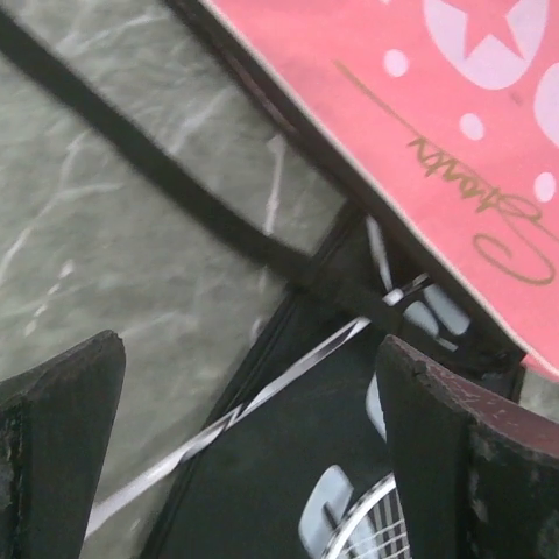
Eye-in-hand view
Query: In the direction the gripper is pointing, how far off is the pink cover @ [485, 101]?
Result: 203 mm
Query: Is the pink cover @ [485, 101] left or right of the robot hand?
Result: Right
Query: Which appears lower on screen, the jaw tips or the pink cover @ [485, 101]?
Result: The jaw tips
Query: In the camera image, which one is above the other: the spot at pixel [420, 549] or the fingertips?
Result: The fingertips
